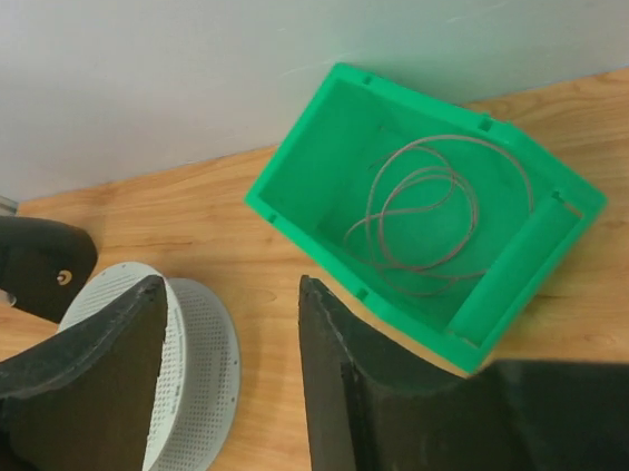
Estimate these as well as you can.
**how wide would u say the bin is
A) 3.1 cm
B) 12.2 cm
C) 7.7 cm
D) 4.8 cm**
B

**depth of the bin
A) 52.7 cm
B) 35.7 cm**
B

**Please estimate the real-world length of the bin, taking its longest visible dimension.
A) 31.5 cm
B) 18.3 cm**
B

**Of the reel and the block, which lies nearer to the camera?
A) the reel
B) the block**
A

